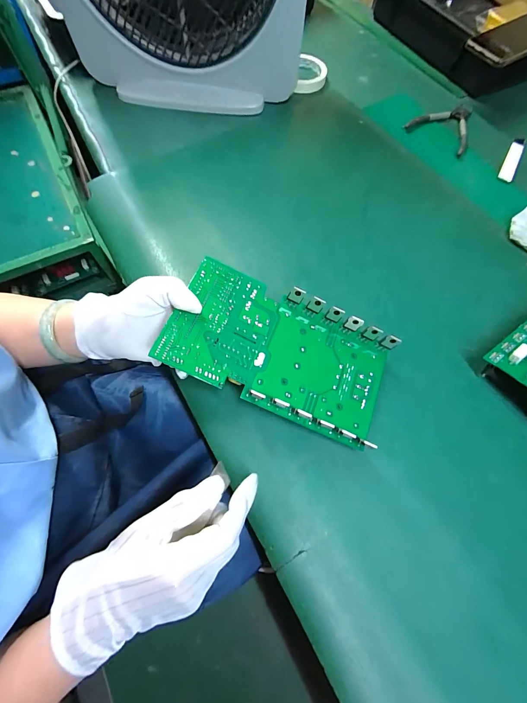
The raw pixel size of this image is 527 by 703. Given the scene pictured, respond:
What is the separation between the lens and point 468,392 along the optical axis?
35.1cm

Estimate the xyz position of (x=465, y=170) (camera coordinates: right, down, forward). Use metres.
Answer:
(0.333, -0.298, 0.493)

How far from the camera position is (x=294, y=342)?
320mm

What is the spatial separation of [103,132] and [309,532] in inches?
25.75

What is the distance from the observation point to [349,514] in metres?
0.293

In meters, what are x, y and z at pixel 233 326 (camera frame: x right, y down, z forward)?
(-0.031, -0.026, 0.309)

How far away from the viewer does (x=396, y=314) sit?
0.399 meters

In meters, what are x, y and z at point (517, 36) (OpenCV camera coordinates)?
(0.464, -0.575, 0.546)

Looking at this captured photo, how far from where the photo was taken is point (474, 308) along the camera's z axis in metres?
0.396

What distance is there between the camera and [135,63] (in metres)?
0.498

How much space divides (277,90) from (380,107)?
19.5 centimetres

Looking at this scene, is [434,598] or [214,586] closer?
[434,598]

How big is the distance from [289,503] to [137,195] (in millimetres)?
465

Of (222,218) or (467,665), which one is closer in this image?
(467,665)

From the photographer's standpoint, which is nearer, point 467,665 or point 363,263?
point 467,665

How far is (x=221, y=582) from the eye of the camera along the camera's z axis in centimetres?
36.9

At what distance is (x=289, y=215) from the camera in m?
0.453

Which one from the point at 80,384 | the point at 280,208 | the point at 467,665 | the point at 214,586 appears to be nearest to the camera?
the point at 467,665

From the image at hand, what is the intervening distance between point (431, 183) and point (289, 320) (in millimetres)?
375

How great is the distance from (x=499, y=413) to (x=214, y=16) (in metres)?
0.674

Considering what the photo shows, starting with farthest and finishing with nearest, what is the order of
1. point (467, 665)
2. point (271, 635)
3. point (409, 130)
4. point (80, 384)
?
point (271, 635), point (409, 130), point (80, 384), point (467, 665)

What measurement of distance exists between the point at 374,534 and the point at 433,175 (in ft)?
1.764

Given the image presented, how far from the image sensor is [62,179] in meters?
0.597
